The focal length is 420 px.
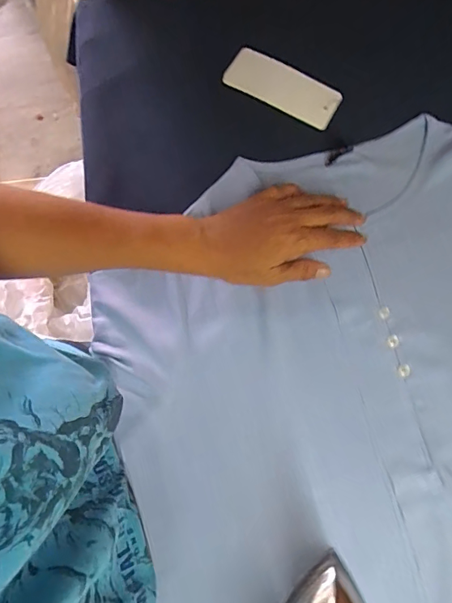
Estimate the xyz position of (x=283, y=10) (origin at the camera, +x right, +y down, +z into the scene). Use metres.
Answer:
(0.069, -0.351, 0.507)

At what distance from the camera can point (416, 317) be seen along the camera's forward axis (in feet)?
1.270

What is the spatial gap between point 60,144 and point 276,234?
1.297 metres

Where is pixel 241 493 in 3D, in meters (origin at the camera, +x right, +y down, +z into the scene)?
(0.013, 0.169, 0.369)

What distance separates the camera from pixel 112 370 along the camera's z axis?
380mm

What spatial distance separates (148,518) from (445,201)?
40.5cm

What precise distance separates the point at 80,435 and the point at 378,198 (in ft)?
1.128

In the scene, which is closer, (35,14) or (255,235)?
(255,235)

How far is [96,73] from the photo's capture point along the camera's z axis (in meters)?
0.442

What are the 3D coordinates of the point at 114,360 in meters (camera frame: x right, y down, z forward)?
(-0.101, 0.053, 0.381)

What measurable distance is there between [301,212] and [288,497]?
24.6cm

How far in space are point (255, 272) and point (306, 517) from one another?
0.213m

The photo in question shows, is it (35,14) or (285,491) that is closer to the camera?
(285,491)

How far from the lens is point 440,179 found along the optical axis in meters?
0.418

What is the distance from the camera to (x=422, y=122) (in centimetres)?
42.7

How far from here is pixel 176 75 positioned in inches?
17.01

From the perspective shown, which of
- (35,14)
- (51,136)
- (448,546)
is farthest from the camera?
(51,136)

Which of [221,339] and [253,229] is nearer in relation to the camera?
[253,229]

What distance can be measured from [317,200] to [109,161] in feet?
0.765

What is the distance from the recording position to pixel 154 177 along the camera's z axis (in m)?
0.484

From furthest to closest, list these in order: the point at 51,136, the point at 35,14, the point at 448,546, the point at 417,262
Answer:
the point at 51,136 → the point at 35,14 → the point at 417,262 → the point at 448,546

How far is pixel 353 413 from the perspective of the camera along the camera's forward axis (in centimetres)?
37.1

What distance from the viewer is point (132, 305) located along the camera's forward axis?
401 millimetres
